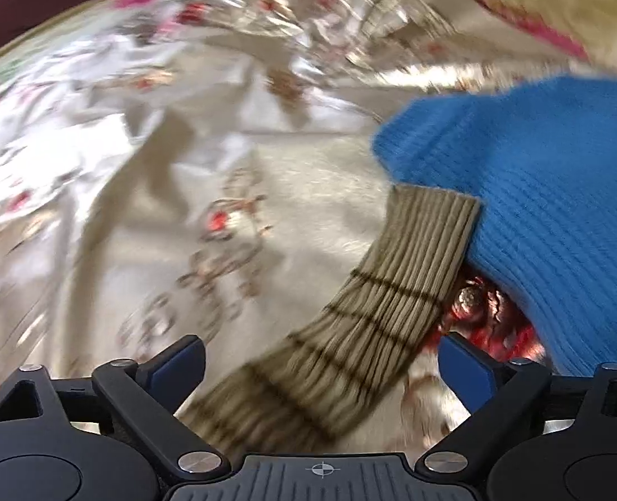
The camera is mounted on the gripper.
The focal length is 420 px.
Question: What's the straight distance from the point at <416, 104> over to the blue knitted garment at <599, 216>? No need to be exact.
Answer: 0.13 m.

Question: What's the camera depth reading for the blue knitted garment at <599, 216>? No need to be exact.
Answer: 0.16 m.

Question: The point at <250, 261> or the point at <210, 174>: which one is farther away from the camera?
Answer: The point at <210, 174>.

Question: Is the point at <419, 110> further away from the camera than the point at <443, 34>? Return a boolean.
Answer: False

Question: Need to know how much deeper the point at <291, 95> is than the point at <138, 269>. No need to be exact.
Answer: 0.11 m.

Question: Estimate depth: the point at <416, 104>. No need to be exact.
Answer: 0.25 m.

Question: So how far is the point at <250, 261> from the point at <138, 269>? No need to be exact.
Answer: 0.07 m.

